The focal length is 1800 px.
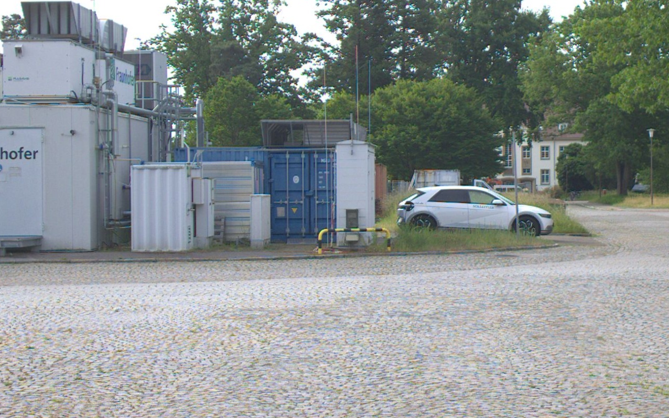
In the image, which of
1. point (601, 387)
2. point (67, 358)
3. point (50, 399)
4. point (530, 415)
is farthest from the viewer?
point (67, 358)

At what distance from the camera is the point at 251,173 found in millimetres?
46228

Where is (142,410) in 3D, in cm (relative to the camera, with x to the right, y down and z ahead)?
(-137, 143, 1282)

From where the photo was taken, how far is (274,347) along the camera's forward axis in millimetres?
17791

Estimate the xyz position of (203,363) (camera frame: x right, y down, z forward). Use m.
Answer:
(-1.17, 1.37, 16.06)

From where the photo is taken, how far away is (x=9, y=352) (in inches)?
661

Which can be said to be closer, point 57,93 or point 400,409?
point 400,409

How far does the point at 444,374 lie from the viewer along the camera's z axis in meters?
15.2

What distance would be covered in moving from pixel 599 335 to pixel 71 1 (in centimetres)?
2679

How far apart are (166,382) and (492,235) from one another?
1327 inches

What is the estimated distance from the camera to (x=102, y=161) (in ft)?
140

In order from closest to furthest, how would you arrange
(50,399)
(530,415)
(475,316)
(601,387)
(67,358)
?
1. (530,415)
2. (50,399)
3. (601,387)
4. (67,358)
5. (475,316)

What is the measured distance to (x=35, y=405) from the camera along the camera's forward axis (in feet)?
42.5

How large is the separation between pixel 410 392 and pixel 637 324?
337 inches

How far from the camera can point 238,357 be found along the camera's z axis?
54.6ft

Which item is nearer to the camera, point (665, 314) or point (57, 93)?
point (665, 314)

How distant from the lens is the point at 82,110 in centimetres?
4277

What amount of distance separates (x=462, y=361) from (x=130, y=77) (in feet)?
101

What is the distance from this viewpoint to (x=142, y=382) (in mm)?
14455

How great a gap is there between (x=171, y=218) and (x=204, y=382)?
1107 inches

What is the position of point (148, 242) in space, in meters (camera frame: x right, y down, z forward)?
(-4.39, 0.78, 42.59)

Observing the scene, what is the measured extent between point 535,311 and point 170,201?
66.7ft

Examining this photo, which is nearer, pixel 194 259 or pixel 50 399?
pixel 50 399
